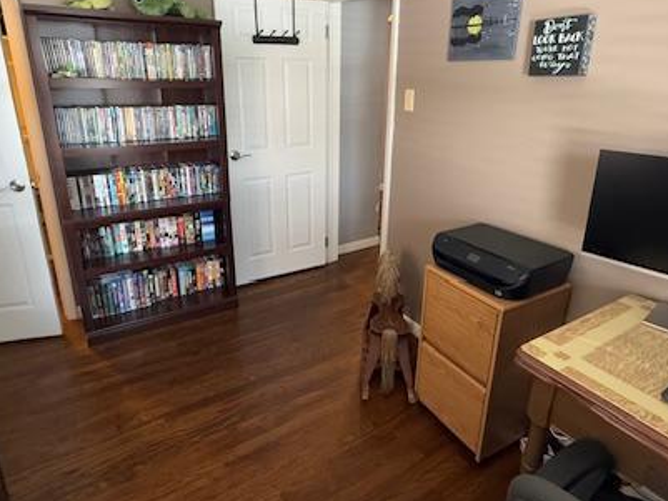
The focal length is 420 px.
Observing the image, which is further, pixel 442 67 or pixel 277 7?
pixel 277 7

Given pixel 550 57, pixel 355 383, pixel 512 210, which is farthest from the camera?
pixel 355 383

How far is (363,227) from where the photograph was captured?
12.5 ft

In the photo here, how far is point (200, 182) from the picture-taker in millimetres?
2680

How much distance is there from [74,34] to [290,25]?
130cm

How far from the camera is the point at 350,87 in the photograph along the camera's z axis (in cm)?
329

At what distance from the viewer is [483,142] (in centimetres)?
191

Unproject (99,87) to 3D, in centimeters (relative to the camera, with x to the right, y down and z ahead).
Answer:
(-127, -90, 218)

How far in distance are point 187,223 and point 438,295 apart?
1713mm

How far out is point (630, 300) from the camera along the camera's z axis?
1.45 metres

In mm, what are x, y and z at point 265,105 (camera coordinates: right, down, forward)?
(-473, -1019, 2800)

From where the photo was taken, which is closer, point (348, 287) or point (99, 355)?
point (99, 355)

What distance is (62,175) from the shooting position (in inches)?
86.0

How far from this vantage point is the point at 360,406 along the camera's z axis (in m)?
2.06

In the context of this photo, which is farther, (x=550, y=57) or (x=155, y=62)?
(x=155, y=62)

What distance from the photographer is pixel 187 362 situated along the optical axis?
2.35 metres

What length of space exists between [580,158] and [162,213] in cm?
222

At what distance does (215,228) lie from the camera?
2.79 m

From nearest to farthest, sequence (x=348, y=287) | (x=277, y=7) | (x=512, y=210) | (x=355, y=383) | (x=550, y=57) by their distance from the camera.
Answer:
(x=550, y=57)
(x=512, y=210)
(x=355, y=383)
(x=277, y=7)
(x=348, y=287)

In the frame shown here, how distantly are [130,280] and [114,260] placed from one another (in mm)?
180

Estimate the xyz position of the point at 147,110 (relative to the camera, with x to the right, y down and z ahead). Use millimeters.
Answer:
(-1097, -835, 2375)

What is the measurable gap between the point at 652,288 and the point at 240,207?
2.36 m

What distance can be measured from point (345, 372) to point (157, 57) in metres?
2.07
